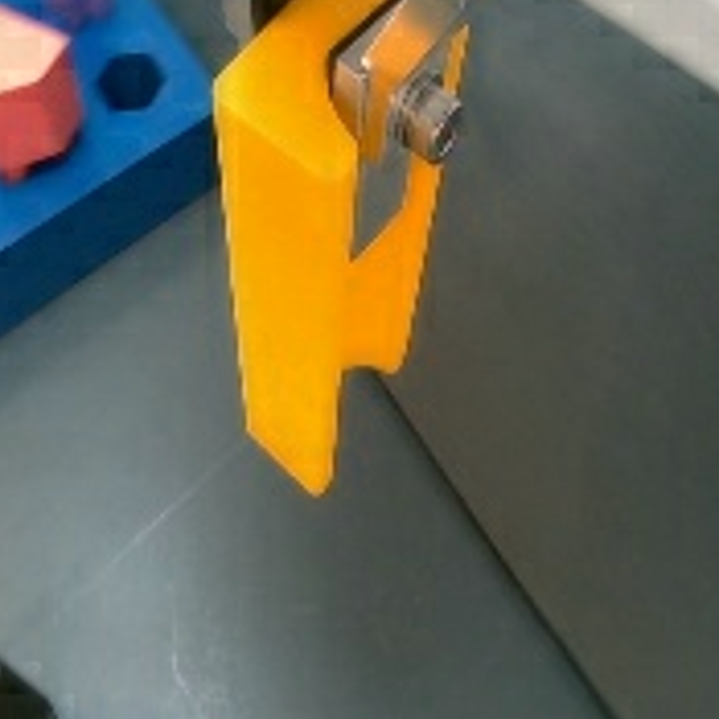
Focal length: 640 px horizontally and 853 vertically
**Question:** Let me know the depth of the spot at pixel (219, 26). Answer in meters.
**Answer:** Approximately 0.420m

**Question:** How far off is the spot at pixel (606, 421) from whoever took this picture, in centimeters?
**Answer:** Approximately 31.3cm

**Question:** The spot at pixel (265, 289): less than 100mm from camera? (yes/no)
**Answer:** No

